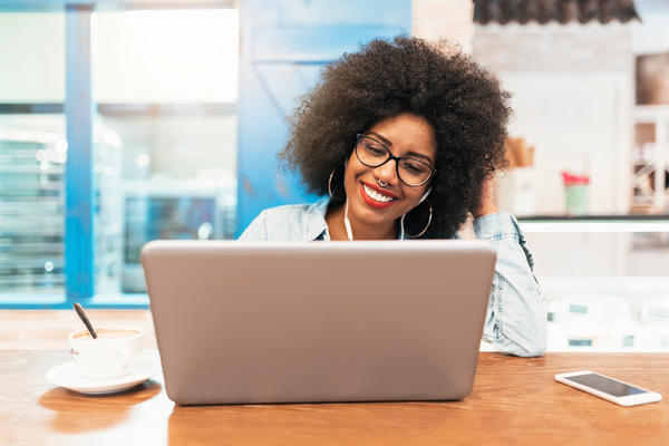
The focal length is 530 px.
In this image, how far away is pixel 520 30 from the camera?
4688mm

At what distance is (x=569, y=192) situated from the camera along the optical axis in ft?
8.06

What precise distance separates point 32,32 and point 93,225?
84.4 inches

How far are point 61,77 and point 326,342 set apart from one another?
4.51 metres

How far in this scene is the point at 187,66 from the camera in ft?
15.9

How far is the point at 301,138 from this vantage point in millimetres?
1597

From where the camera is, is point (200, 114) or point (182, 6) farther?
point (200, 114)

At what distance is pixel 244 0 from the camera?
2660 millimetres

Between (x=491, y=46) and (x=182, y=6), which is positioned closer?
(x=182, y=6)

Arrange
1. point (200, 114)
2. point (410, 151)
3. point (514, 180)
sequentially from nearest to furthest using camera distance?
point (410, 151) < point (514, 180) < point (200, 114)

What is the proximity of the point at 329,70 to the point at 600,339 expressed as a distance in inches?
50.7

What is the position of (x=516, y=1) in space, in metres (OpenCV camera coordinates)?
(1.42, -1.72, 4.14)

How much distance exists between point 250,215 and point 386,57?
4.80ft

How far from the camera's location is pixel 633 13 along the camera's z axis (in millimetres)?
3979

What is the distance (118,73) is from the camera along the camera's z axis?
16.1ft

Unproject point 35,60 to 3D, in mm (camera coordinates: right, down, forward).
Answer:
(-2396, -1298, 4258)

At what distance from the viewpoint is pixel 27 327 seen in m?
3.00

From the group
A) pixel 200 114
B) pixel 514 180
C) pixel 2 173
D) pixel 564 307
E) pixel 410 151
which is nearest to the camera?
pixel 410 151

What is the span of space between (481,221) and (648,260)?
4553 millimetres

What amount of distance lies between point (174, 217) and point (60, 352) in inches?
170

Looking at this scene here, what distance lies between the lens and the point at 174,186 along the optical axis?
523 centimetres

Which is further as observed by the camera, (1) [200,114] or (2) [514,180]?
(1) [200,114]

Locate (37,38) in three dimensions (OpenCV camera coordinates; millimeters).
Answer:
(-2335, -1450, 4180)
